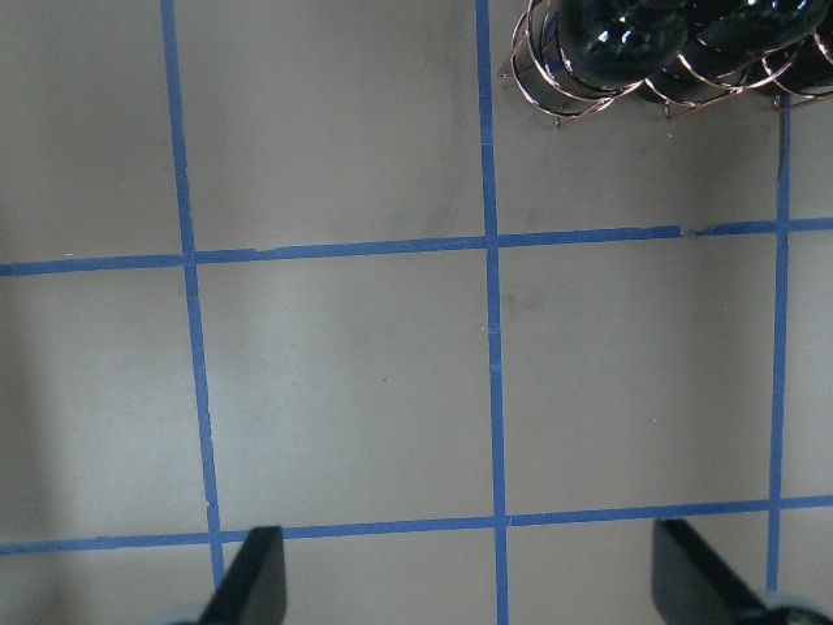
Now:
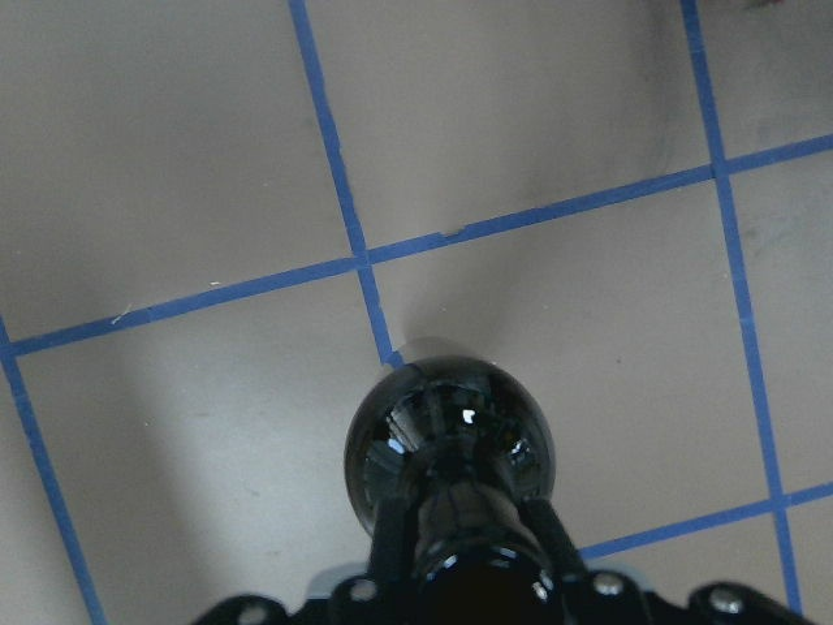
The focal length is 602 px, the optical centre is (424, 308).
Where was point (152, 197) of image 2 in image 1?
[30, 177]
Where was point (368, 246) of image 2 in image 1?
[196, 249]
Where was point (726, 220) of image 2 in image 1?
[490, 284]
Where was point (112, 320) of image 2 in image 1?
out of view
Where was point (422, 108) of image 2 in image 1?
[257, 148]
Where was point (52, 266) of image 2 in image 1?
out of view
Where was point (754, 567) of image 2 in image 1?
[474, 569]
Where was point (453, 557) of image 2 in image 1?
moved
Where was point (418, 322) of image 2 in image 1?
[227, 317]
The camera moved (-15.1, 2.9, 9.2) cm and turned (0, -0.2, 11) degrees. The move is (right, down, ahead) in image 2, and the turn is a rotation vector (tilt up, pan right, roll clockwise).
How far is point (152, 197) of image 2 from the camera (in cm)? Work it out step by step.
In image 1: (30, 177)
Lens distortion: small
With the camera's turn undone = (30, 177) rotated by (0, 0.2, -11) degrees = (15, 255)
Parallax in x = 15 − 152 = -137 px
Pixels from centre = 15 − 424 = -409 px
Depth = (focal length × move right − pixels from centre × move ahead) / parallax = (602 × (-15.1) − (-409) × 9.2) / (-137) = (-9090.2 − (-3762.8)) / (-137) = -5327.4 / (-137) = 38.9 cm
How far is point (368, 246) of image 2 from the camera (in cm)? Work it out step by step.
In image 1: (196, 249)
Lens distortion: small
With the camera's turn undone = (196, 249) rotated by (0, 0.2, -11) degrees = (191, 293)
Parallax in x = 191 − 368 = -177 px
Pixels from centre = 191 − 424 = -233 px
Depth = (focal length × move right − pixels from centre × move ahead) / parallax = (602 × (-15.1) − (-233) × 9.2) / (-177) = (-9090.2 − (-2143.6)) / (-177) = -6946.6 / (-177) = 39.2 cm
